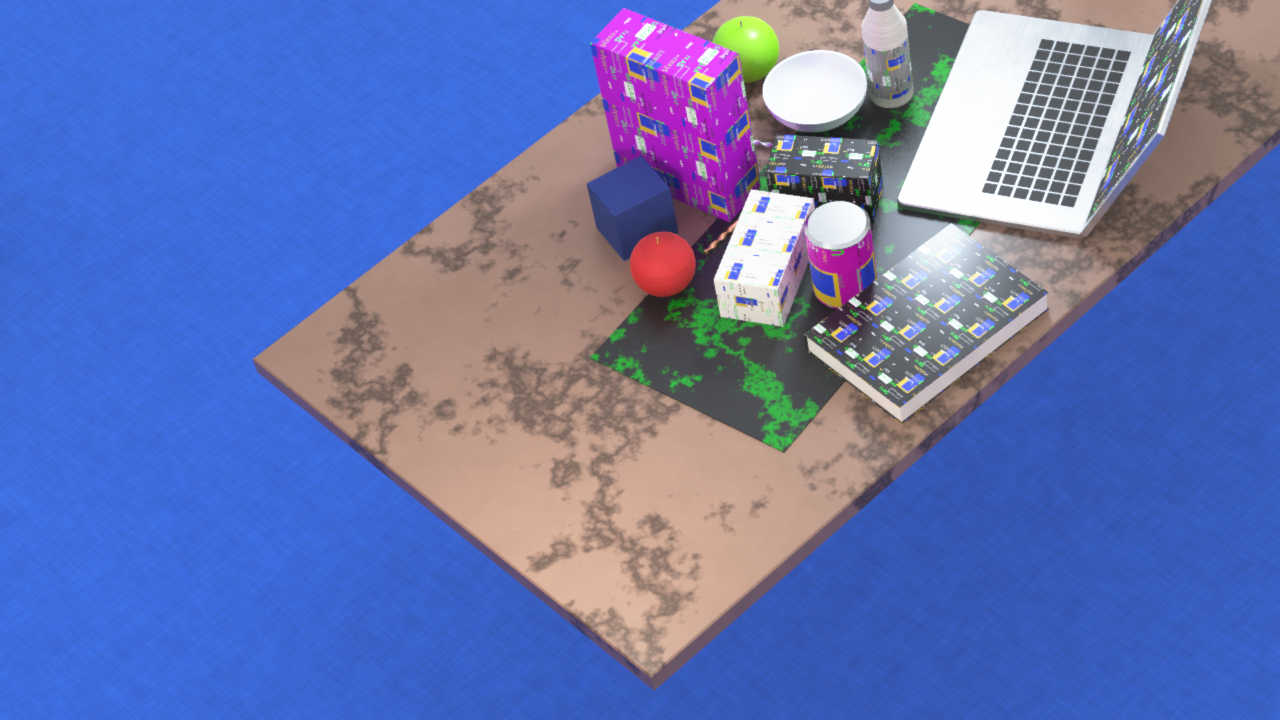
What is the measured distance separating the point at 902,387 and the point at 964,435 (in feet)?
3.558

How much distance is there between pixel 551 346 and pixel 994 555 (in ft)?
3.325

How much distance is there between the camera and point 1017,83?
11.837ft

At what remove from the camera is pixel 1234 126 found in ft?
11.578

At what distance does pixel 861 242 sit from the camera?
11.002ft

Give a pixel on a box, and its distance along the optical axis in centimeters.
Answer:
[827,170], 347.0 centimeters

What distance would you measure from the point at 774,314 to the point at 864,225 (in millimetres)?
150

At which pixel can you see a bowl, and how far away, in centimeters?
(815, 90), 366.1 centimeters

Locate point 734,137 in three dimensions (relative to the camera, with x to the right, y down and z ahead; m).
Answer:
(0.110, -0.258, 3.475)

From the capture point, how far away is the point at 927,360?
3323mm

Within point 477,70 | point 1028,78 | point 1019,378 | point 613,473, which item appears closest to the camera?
point 613,473

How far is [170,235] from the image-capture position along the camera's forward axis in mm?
4878

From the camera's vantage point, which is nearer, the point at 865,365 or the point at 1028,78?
the point at 865,365

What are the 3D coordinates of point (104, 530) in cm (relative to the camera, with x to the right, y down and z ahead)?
(-80.3, 25.6, 449.0)

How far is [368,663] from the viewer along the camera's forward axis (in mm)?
4258

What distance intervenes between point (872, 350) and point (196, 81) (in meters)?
2.091

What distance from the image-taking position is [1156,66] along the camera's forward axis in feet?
11.442

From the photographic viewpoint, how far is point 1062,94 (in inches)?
141.08

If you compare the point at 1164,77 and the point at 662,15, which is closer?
the point at 1164,77
